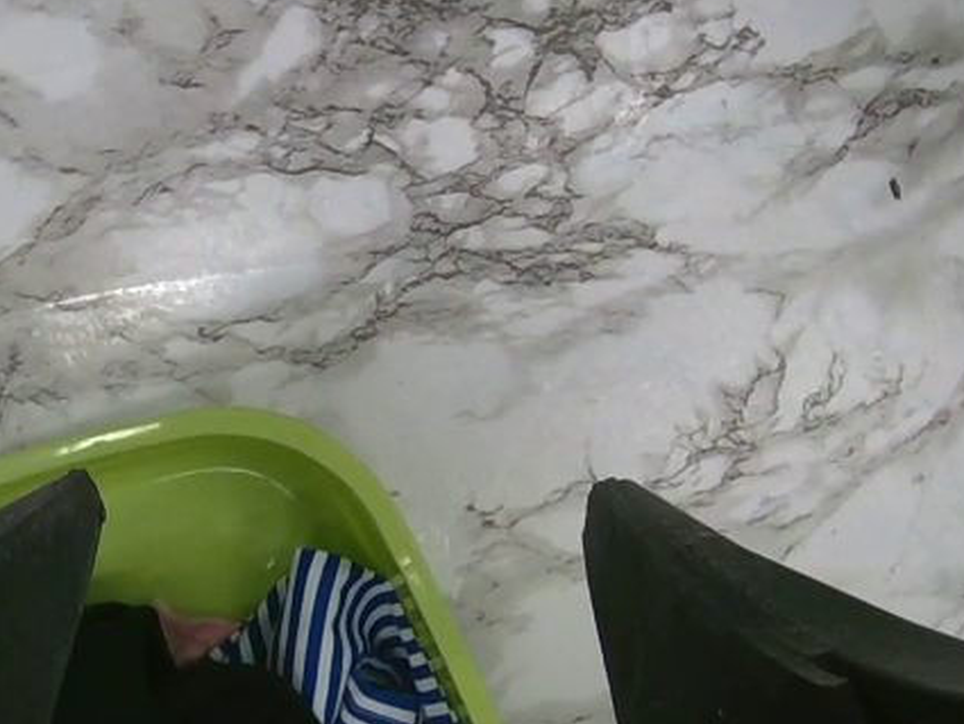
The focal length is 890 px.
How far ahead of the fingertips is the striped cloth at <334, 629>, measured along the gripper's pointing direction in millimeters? Still 56 mm.
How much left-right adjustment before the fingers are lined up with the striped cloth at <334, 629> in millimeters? Estimate: 11 mm to the left.
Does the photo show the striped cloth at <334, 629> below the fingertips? Yes.
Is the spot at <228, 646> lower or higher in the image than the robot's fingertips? In the image, the spot at <228, 646> appears lower than the robot's fingertips.
